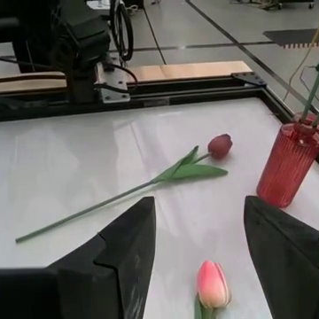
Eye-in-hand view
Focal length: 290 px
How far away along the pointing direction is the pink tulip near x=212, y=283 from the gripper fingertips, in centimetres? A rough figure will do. 12cm
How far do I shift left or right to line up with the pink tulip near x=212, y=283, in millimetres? right by 29mm
